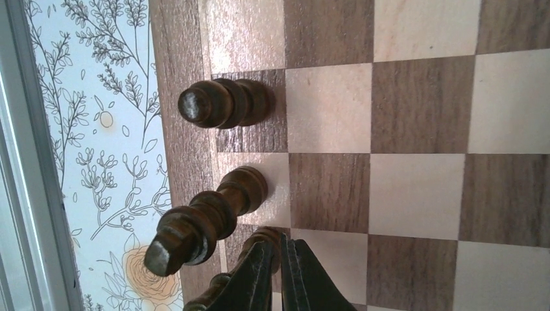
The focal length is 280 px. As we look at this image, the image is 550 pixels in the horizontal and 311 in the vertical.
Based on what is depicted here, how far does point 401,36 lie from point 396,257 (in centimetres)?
7.7

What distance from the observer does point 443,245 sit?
97mm

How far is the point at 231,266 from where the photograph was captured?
123 mm

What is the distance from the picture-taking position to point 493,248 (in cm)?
9.3

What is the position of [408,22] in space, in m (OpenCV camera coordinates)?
(0.042, -0.043, 0.087)

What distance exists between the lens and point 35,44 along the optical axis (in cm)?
15.7

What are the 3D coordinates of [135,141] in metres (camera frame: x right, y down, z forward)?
(-0.077, -0.009, 0.153)

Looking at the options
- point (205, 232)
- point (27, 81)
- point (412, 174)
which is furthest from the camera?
point (27, 81)

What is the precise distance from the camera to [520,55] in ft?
0.27

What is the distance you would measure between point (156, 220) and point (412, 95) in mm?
145

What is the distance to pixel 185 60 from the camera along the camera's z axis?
0.11m

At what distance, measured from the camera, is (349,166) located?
101 millimetres

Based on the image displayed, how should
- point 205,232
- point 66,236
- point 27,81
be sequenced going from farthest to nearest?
point 66,236 → point 27,81 → point 205,232

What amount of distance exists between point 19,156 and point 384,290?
22.0cm

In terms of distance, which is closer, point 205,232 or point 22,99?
point 205,232

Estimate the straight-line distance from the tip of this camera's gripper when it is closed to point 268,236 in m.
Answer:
0.02

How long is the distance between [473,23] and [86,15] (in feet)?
0.57

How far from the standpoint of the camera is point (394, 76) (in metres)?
0.09

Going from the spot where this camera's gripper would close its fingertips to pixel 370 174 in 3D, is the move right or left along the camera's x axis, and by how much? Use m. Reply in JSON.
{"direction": "right", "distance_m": 0.032}

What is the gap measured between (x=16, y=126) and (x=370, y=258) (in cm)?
21.5

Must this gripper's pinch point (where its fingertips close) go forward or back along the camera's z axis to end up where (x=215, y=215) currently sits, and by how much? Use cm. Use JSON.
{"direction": "back", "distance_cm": 1.8}

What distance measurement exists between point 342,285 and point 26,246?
21.3 cm

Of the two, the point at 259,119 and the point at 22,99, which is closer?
the point at 259,119

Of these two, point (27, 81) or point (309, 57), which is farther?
point (27, 81)

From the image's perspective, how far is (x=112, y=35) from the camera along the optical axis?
0.14 m

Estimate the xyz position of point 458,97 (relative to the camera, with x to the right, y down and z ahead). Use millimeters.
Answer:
(58, -19, 87)

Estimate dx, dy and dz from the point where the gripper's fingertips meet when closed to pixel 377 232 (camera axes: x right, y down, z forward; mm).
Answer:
(36, -6, 7)
